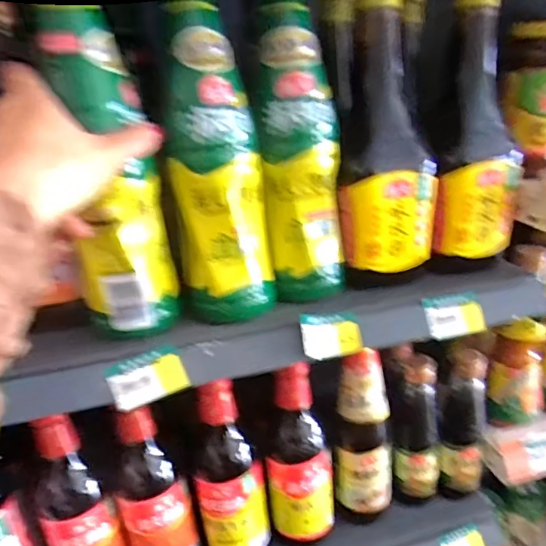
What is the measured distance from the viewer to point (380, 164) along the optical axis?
417 millimetres

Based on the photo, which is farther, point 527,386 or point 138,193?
point 527,386

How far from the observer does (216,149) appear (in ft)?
1.210

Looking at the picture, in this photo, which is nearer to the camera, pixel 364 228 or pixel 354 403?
pixel 364 228

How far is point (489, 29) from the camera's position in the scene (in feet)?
1.369

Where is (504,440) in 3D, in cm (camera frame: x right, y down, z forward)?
(27.2, 19.6, 54.8)

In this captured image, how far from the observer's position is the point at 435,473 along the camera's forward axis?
1.833ft

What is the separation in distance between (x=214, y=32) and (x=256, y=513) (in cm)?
44.0

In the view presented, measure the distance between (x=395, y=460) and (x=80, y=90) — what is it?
18.79 inches

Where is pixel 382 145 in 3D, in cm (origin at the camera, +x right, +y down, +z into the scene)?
(9.1, -10.2, 41.3)

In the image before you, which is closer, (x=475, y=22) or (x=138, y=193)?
(x=138, y=193)

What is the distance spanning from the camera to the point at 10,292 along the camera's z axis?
0.236 meters

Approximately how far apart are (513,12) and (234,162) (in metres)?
0.506

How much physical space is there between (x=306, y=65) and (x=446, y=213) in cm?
17.1

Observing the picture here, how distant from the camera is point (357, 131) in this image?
429mm

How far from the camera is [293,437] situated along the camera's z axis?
49.2 centimetres

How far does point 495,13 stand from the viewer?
1.348ft

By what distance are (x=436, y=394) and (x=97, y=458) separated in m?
0.354

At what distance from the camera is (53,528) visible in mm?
467

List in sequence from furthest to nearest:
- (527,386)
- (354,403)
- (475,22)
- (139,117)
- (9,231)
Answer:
1. (527,386)
2. (354,403)
3. (475,22)
4. (139,117)
5. (9,231)

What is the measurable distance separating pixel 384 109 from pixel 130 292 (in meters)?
0.245

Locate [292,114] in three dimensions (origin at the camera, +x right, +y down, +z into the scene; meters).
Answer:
(0.016, -0.114, 0.378)

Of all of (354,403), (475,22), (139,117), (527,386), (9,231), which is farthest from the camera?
(527,386)
